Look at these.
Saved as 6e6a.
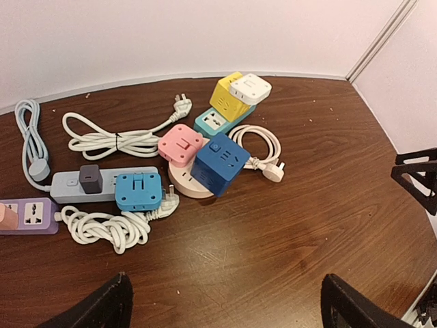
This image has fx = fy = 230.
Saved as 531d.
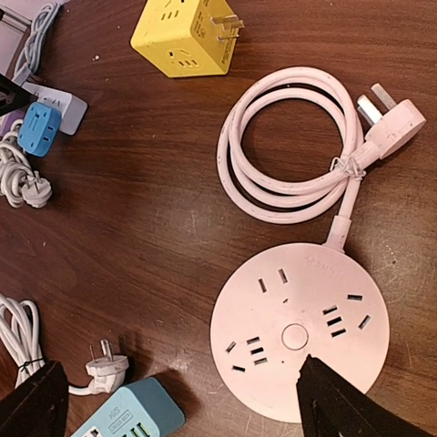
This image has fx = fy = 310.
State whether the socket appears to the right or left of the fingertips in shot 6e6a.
left

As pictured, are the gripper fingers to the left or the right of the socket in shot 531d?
left

